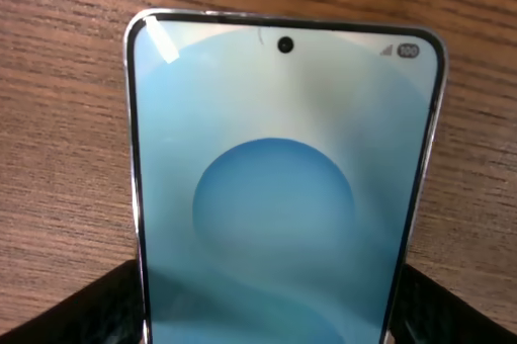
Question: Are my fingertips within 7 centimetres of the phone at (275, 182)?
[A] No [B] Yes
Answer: [B]

